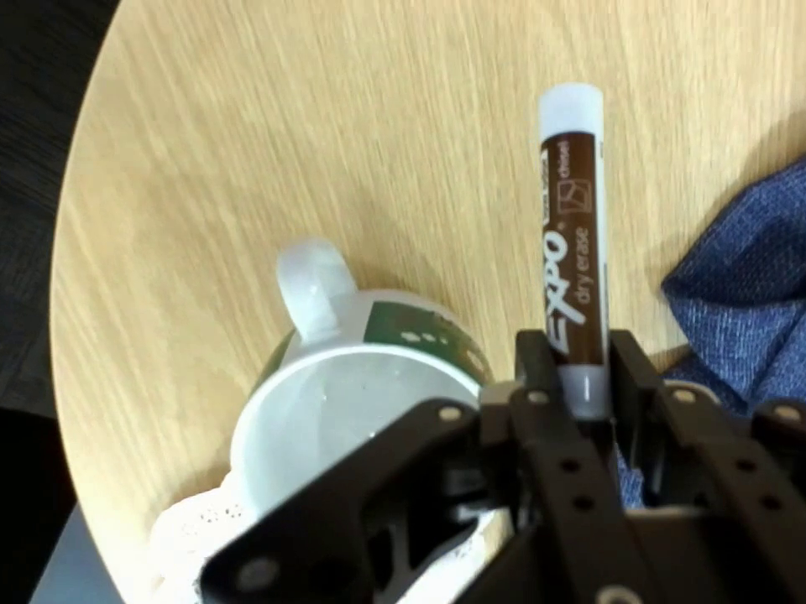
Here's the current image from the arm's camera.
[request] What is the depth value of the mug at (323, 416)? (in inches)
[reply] Roughly 12.8in from the viewpoint.
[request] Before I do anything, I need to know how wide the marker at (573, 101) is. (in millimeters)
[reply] Around 16mm across.
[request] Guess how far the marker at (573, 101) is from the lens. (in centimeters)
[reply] Depth: 16.7cm.
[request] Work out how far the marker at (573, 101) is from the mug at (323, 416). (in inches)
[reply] About 8.6in, straight-line.
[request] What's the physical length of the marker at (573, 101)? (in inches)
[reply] Roughly 3.6in.
